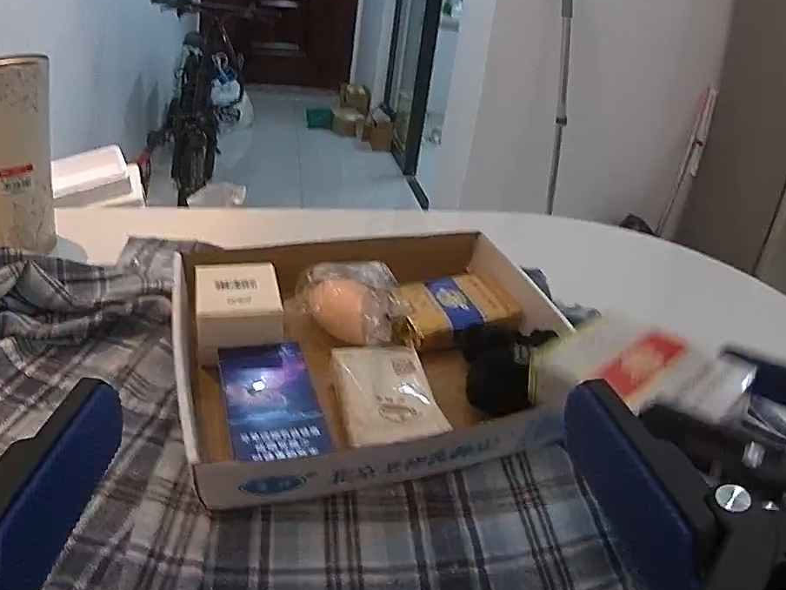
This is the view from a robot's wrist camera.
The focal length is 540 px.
which direction does the tall cup need to be dragged to reach the box at column 236, row 298, right or left?
[A] left
[B] right
[B]
Would carrying the tall cup to the bicycle move it farther from the camera or closer to the camera?
[A] closer
[B] farther
[B]
Considering the location of the box at column 236, row 298, what displacement along the camera's left/right, up/down and forward/back would the bicycle at column 211, row 58 need to reach it?
[A] 558 mm right, 839 mm down, 2065 mm back
[B] 558 mm left, 839 mm down, 2065 mm back
[C] 558 mm left, 839 mm up, 2065 mm back
[D] 558 mm right, 839 mm up, 2065 mm back
[A]
For grasp planning: is the width of the box at column 236, row 298 less than 65 mm?
[A] Yes
[B] No
[A]
In image coordinates, must the tall cup move up or down to reach the box at column 236, row 298?
[A] up
[B] down
[B]
